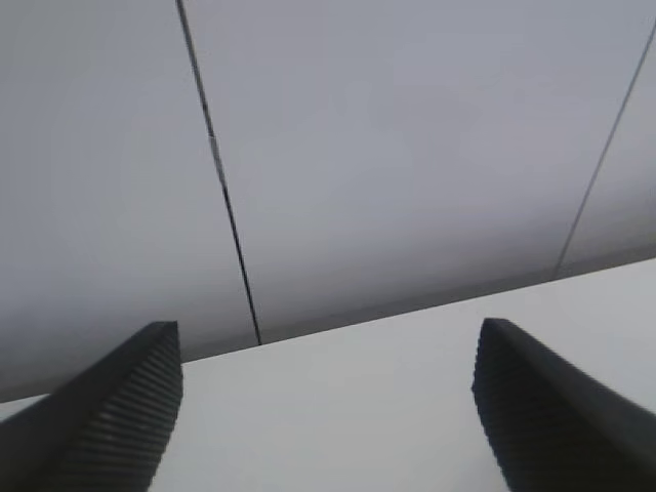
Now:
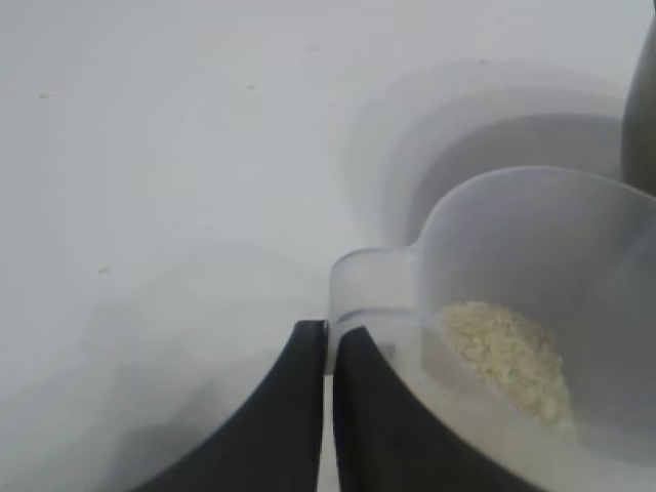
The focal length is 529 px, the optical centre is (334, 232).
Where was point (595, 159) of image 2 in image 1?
out of view
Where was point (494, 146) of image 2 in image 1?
out of view
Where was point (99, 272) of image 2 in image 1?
out of view
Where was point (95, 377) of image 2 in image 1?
out of view
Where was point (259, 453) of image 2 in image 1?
on the gripper
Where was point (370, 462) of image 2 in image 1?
on the gripper
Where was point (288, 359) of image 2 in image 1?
on the gripper
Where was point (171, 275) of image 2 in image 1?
out of view
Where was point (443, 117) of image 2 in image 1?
out of view
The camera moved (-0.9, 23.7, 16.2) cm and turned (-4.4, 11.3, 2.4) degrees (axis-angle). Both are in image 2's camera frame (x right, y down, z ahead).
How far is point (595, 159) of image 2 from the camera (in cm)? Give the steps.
Same point in image 1: out of view, so can't triangulate
Depth ~ 26.6 cm
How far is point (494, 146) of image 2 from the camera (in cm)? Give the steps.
Same point in image 1: out of view, so can't triangulate
Depth ~ 26.7 cm
